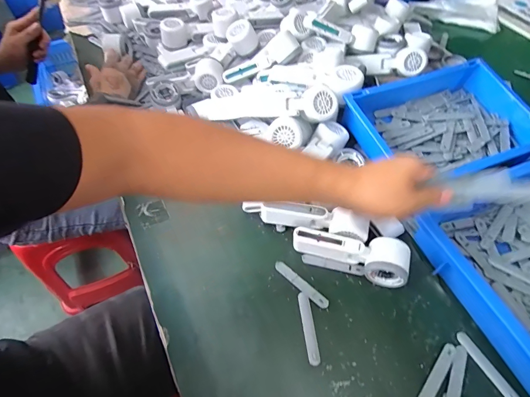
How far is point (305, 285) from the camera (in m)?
0.488
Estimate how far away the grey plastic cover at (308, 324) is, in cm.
45.6
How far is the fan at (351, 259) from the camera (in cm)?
49.7
